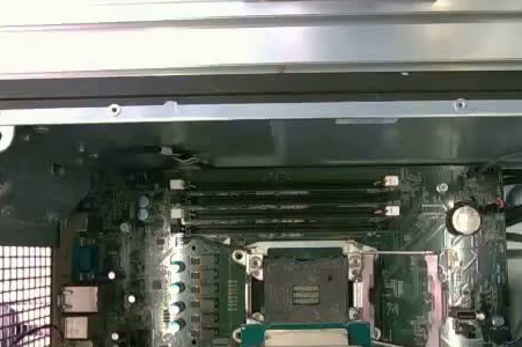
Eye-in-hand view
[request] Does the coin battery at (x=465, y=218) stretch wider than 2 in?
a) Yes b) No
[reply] b) No
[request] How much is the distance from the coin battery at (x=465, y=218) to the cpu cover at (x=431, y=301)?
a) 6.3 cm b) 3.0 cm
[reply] a) 6.3 cm
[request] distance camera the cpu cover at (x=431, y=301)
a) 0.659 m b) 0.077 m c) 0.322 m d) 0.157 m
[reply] c) 0.322 m
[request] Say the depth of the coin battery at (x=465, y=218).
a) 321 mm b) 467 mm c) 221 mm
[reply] a) 321 mm
